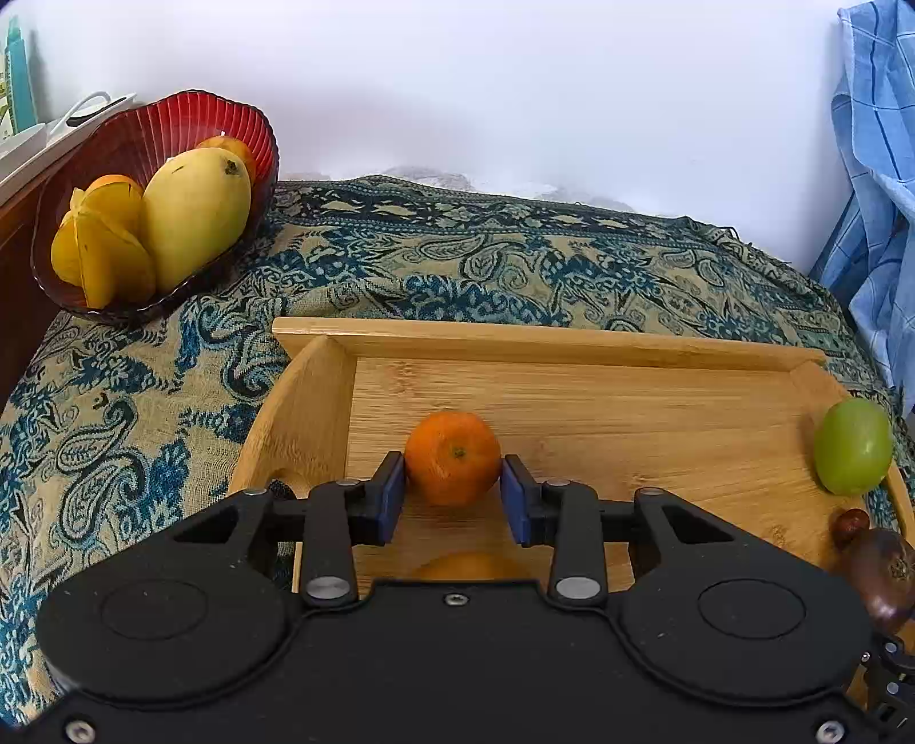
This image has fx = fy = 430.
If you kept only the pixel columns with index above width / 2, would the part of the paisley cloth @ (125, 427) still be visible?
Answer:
No
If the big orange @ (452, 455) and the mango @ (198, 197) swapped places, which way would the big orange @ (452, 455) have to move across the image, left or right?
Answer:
Left
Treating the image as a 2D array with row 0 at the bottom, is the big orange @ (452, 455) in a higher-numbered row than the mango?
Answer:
No
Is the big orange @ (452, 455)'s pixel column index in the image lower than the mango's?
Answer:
No
